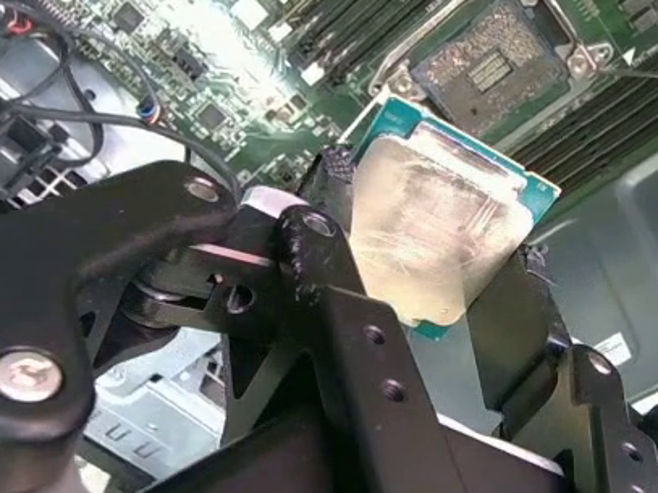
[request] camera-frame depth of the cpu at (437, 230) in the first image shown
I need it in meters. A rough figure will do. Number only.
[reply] 0.14
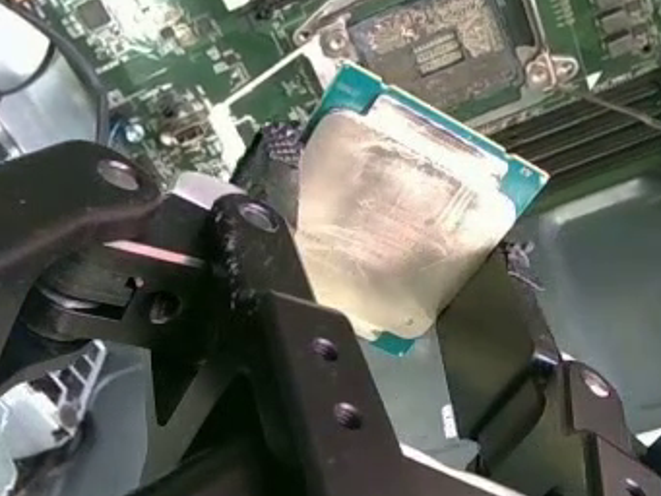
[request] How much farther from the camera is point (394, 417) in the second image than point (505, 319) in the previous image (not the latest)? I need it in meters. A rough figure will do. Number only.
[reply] 0.16
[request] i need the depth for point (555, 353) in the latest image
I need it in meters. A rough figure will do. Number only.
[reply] 0.13
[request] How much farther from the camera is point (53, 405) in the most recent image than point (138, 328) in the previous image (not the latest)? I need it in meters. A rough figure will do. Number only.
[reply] 0.23
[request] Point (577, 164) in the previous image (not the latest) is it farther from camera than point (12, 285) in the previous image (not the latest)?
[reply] Yes
